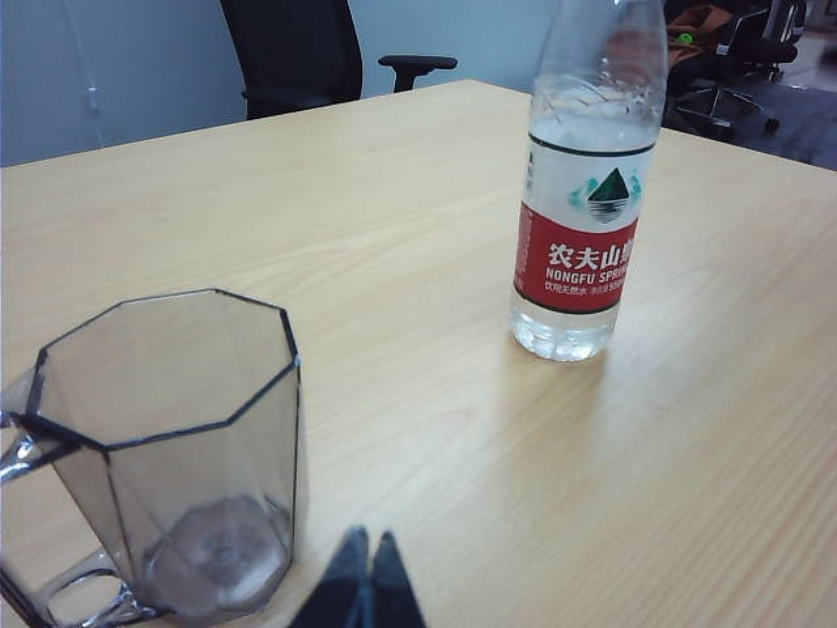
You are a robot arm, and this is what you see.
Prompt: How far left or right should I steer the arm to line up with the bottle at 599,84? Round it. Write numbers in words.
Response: eight centimetres right

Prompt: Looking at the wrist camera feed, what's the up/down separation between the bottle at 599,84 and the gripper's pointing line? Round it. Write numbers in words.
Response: four centimetres up

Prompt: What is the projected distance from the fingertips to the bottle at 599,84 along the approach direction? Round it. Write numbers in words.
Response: twenty-two centimetres

